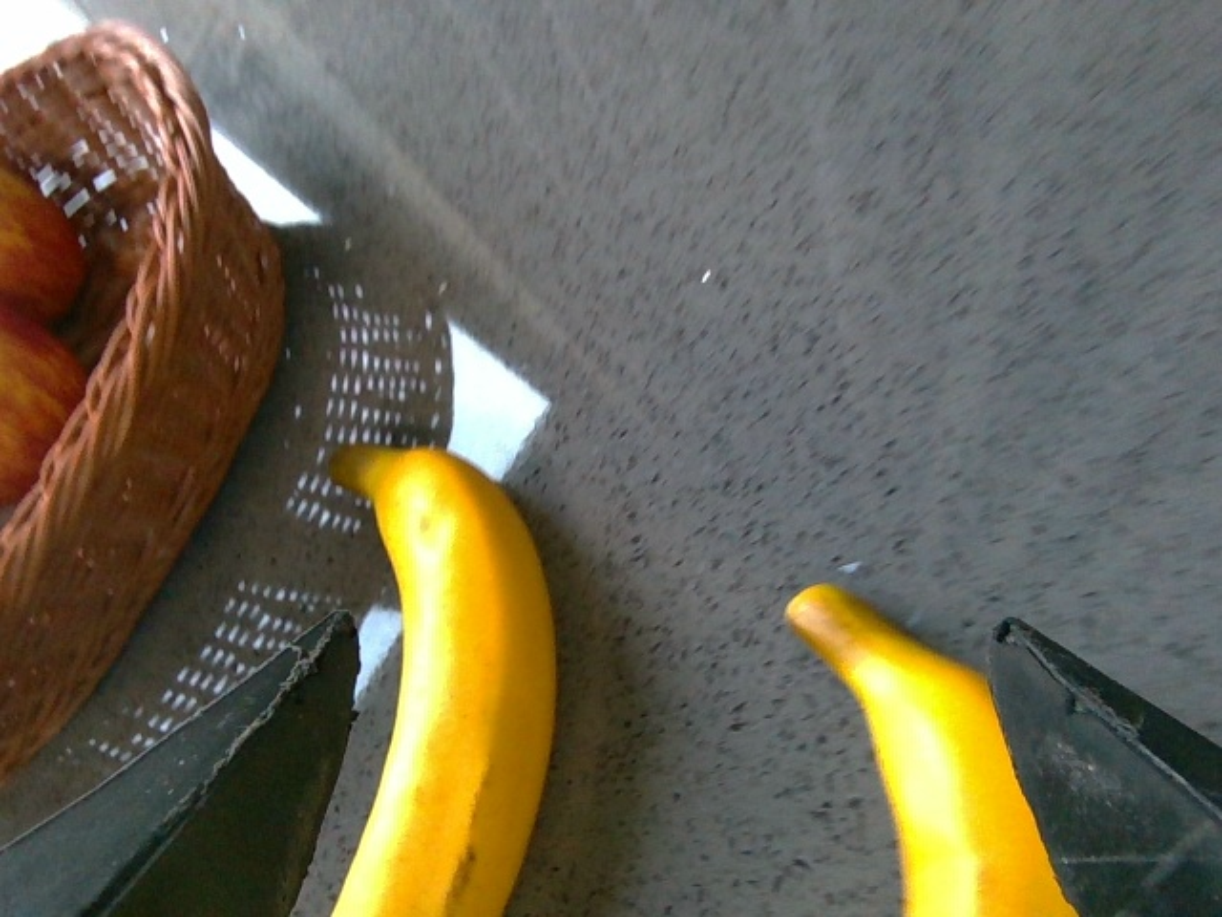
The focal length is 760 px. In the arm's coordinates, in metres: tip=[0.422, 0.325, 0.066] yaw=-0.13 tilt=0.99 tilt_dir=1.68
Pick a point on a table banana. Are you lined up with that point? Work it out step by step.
Table banana: pixel (455, 803)
Spot straight below the gripper: (782, 723)
Error right in the picture ≈ -0.075 m
Error up in the picture ≈ -0.020 m
Picture right, in the arm's axes = (cos(yaw), sin(yaw)) = (cos(-0.13), sin(-0.13)) = (0.992, -0.130)
Picture up, in the arm's axes = (-sin(yaw), cos(yaw)) = (0.130, 0.992)
Move = error right · picture right + error up · picture up = -0.075 · (0.992, -0.130) + (-0.020) · (0.130, 0.992) = (-0.077, -0.010) m
Target = tip + move = (0.422, 0.325) + (-0.077, -0.010) = (0.345, 0.315) m
Length of the move = √((-0.077)² + (-0.010)²) = 0.078 m
Lined up (within 0.02 m)? 0.078 ≥ 0.02, so no
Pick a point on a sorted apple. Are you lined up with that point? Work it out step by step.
Sorted apple: pixel (41, 371)
Spot straight below the gripper: (782, 723)
Error right in the picture ≈ -0.241 m
Error up in the picture ≈ 0.116 m
Picture right, in the arm's axes = (cos(yaw), sin(yaw)) = (cos(-0.13), sin(-0.13)) = (0.992, -0.130)
Picture up, in the arm's axes = (-sin(yaw), cos(yaw)) = (0.130, 0.992)
Move = error right · picture right + error up · picture up = -0.241 · (0.992, -0.130) + 0.116 · (0.130, 0.992) = (-0.224, 0.146) m
Target = tip + move = (0.422, 0.325) + (-0.224, 0.146) = (0.198, 0.471) m
Length of the move = √((-0.224)² + 0.146²) = 0.267 m
Lined up (within 0.02 m)? 0.267 ≥ 0.02, so no
